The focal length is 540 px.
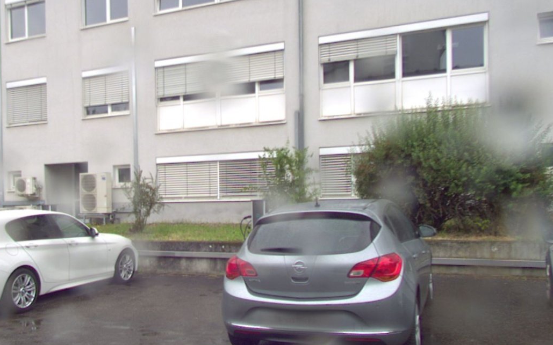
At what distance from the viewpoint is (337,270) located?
460 centimetres

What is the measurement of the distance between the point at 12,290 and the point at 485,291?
669 centimetres

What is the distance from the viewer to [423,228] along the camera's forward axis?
689 cm

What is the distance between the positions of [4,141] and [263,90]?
9976mm

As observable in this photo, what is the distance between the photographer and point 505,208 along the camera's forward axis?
10154 millimetres

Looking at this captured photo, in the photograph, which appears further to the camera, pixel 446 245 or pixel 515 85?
pixel 515 85

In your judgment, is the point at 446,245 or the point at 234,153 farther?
the point at 234,153

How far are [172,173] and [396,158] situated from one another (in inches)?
327

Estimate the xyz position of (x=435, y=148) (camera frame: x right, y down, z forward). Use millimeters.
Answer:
(2756, -397, 10310)

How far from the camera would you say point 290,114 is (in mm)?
15913

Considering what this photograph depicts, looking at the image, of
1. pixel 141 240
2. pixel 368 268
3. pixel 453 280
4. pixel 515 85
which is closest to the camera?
pixel 368 268

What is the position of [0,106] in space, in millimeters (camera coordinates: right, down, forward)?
(-10217, -2460, 18702)

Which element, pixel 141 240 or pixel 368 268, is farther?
pixel 141 240

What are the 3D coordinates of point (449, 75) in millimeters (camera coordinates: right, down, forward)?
(4339, -2397, 15114)

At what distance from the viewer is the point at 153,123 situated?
17.1 metres

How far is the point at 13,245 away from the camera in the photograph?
685 cm

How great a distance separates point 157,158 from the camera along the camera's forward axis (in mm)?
17009

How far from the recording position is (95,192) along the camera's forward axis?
55.4 feet

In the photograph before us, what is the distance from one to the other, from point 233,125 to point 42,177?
291 inches

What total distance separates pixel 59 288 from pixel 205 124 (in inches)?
383

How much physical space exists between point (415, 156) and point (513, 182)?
1585 mm

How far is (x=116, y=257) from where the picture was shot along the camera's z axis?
9101mm

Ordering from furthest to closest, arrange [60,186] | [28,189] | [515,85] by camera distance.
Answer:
[60,186] > [28,189] > [515,85]
